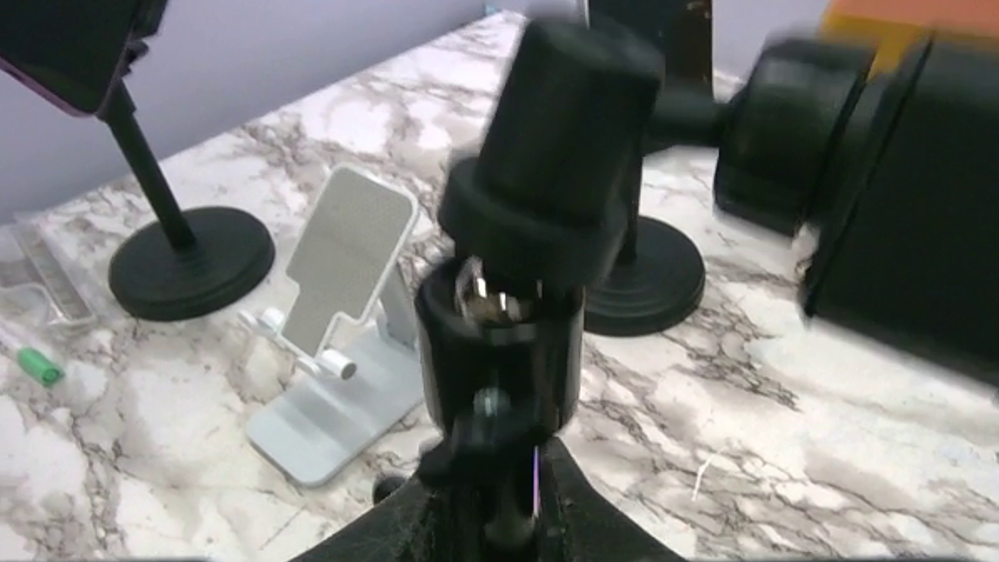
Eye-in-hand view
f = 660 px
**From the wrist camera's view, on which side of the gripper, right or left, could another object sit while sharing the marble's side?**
Right

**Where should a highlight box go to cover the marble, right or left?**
Right

